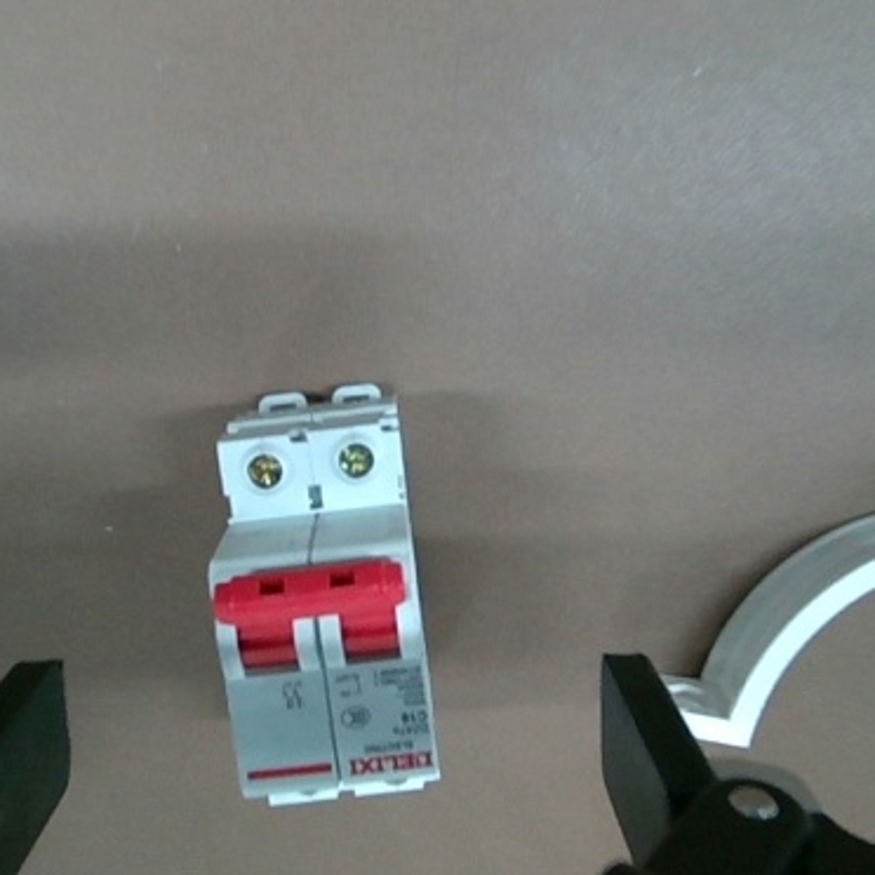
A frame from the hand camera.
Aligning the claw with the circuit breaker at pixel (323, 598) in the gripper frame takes 0.1 centimetres to the left and 2.1 centimetres up.
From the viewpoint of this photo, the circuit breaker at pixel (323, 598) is 14.5 centimetres away.
